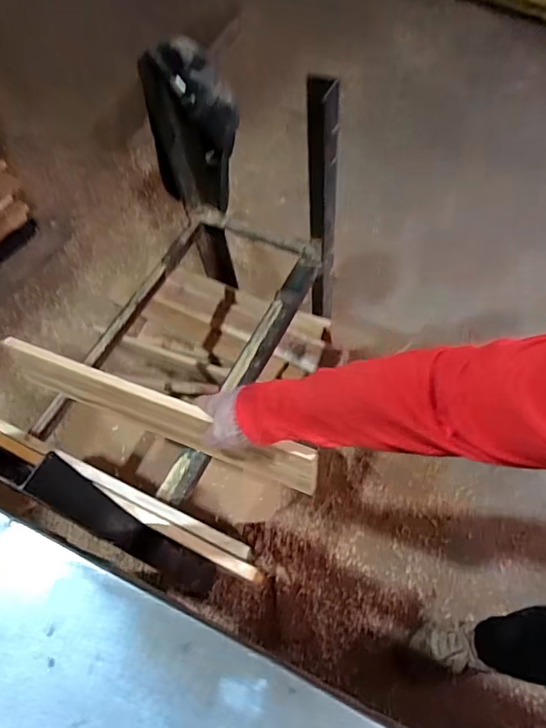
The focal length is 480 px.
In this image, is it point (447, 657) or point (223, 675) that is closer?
point (223, 675)

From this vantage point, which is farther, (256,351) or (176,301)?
(176,301)

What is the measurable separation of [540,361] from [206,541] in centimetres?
45.2

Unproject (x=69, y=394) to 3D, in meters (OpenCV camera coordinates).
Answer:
(-0.303, 0.045, 0.711)

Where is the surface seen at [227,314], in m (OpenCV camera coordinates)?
(-0.106, -0.115, 1.112)

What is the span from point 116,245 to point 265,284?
0.519 metres

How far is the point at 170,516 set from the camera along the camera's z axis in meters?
0.615

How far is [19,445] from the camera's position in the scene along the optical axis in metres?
0.666

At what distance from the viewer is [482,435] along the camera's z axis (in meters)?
0.319

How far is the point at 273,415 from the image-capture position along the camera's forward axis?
48.8 centimetres

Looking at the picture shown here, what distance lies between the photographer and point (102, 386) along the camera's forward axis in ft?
2.127

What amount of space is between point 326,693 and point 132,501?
343mm

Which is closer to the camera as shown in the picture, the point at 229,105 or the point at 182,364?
the point at 229,105

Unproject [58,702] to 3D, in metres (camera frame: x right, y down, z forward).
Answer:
(-0.173, 0.273, 0.384)

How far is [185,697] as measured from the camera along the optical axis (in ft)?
1.246

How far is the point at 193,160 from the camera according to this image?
93.4cm

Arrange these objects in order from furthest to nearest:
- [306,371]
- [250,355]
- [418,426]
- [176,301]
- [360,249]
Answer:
[360,249], [176,301], [306,371], [250,355], [418,426]

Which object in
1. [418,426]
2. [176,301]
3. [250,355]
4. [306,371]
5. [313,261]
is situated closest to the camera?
[418,426]

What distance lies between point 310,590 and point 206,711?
73.4 cm

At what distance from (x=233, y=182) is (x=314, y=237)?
96.8 cm

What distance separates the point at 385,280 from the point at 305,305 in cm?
69.0

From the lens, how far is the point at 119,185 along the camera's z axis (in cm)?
184.0

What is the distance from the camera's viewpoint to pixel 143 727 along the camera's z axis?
1.223 feet
